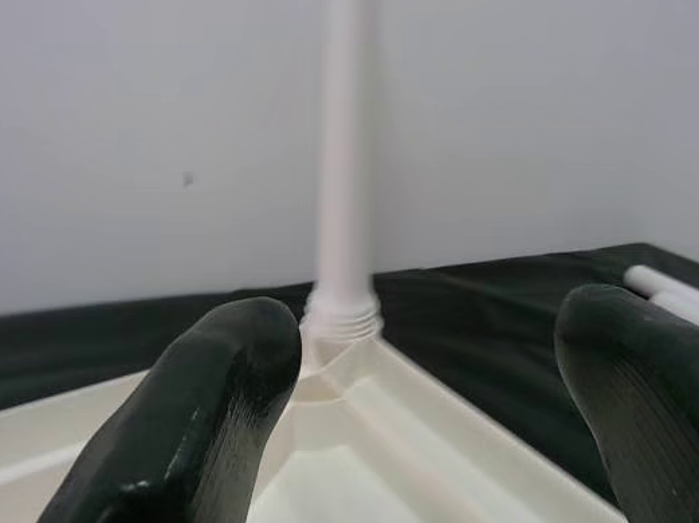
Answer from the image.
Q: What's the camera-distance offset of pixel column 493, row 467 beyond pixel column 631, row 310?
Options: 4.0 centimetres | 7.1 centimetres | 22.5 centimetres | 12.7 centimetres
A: 22.5 centimetres
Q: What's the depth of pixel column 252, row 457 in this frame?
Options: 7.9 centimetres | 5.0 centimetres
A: 7.9 centimetres
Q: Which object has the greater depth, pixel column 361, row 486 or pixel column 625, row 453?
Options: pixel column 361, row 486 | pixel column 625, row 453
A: pixel column 361, row 486
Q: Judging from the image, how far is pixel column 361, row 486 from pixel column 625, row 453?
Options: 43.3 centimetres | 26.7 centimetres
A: 26.7 centimetres
